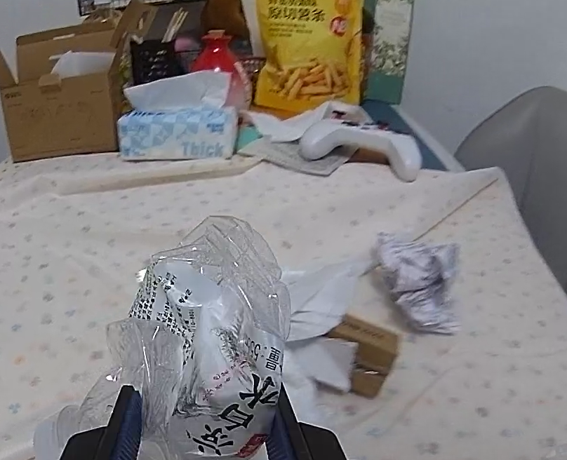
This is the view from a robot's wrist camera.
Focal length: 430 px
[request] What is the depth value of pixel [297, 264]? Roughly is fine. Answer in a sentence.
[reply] Pixel [297, 264] sits about 34 cm away.
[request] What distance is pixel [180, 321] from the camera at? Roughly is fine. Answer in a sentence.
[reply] The depth is 11 cm.
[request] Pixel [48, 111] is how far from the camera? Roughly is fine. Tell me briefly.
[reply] Somewhere near 50 cm.
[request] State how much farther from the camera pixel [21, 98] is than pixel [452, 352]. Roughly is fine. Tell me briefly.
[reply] Approximately 21 cm.
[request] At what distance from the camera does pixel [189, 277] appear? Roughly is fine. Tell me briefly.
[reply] 11 cm or so.
